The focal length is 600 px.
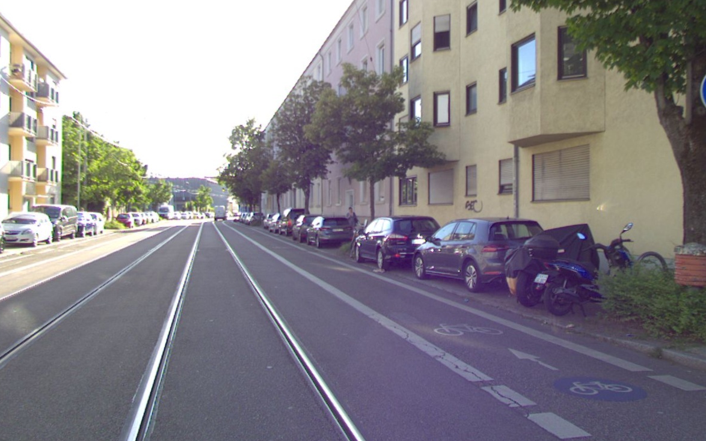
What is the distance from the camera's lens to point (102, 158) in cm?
6052

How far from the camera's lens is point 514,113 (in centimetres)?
1539

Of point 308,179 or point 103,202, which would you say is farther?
point 103,202

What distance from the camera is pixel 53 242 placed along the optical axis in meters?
30.7

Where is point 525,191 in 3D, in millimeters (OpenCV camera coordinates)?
(4820, -782, 16787)

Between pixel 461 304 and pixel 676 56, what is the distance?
17.2 ft

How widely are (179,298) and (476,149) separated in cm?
1203

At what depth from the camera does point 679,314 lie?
23.1ft

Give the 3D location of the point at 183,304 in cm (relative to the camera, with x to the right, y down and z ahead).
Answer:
(-286, 138, 1016)

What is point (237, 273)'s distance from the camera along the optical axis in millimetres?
15825

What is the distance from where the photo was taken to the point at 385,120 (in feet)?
70.4

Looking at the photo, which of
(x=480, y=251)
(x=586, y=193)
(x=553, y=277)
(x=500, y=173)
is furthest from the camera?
(x=500, y=173)

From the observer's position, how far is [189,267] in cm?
1743

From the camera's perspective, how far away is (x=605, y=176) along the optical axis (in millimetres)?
13506

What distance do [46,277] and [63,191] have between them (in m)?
43.4

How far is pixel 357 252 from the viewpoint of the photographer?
19167 millimetres

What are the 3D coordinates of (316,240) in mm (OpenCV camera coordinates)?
(-1687, 894, 27479)

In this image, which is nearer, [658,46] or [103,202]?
[658,46]

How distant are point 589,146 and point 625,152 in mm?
1258

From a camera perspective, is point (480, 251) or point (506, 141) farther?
point (506, 141)

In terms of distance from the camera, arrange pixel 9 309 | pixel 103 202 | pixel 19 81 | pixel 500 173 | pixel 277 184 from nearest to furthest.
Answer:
pixel 9 309, pixel 500 173, pixel 19 81, pixel 277 184, pixel 103 202

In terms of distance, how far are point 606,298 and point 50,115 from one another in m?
45.1

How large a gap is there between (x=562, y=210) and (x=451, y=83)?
7.81 meters
